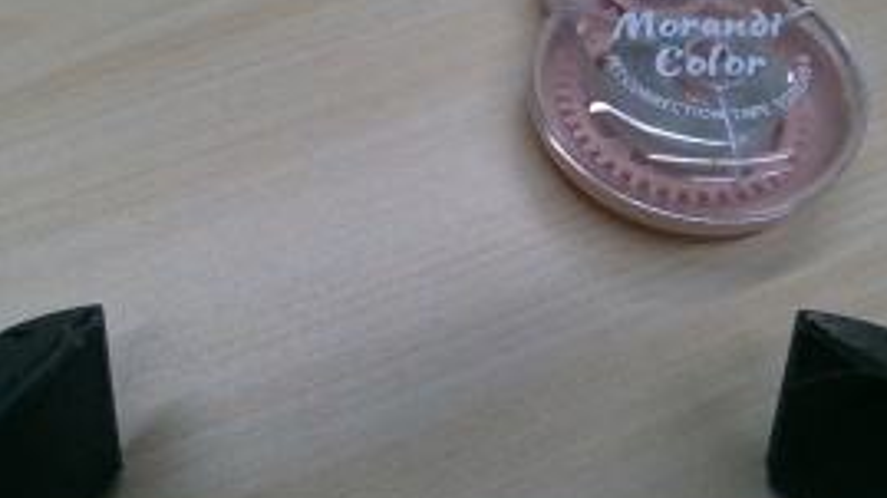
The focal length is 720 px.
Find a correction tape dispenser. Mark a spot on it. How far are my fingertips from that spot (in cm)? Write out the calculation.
Where the fingertips would meet: pixel (440, 351), depth ≈ 11.4 cm
Correction tape dispenser: pixel (690, 77), depth ≈ 10.9 cm
Forward = object depth - fingertip depth = 10.9 - 11.4 = -0.5 cm
Right of the fingertips ≈ 3.8 cm
Down from the fingertips ≈ -4.2 cm
Total distance = sqrt(forward^2 + right^2 + down^2) = sqrt((-0.5)^2 + 3.8^2 + (-4.2)^2) = 5.7 cm
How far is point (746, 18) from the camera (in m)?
0.11
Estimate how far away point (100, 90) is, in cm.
13.1
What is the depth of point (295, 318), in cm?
11.0
